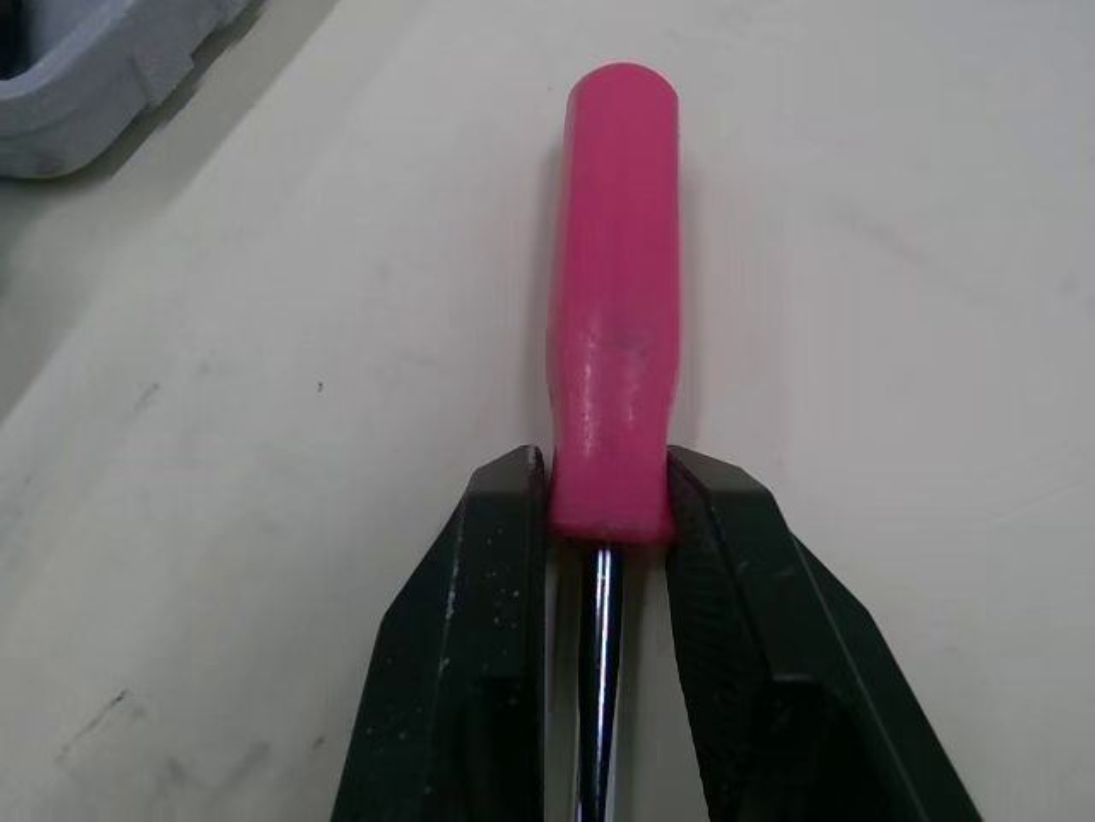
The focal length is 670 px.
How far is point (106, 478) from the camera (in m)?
0.096
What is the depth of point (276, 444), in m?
0.100
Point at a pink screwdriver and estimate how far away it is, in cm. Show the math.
Pixel: (615, 309)
Edge pixels: (614, 65), (614, 733)
Span in the image = 733 - 65 = 668 px
Actual span ≈ 10.2 cm
Distance from the camera = focal length * actual span / span in the image = 670 * 10.2 / 668 = 10.2 cm
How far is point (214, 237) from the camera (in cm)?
11.3
